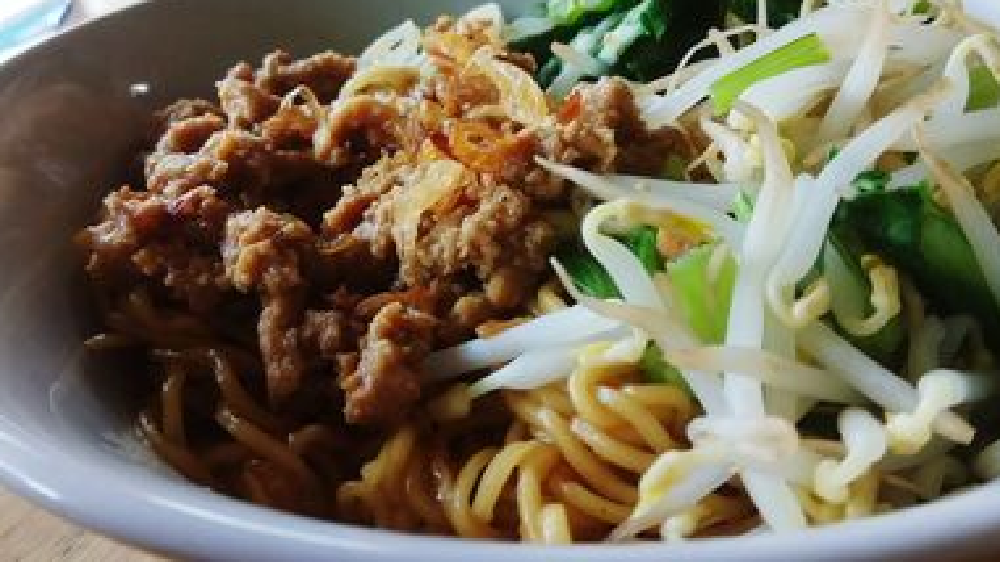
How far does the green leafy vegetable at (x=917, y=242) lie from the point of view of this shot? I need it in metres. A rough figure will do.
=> 0.32 m, roughly.
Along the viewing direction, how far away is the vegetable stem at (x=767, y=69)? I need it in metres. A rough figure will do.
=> Close to 0.36 m.
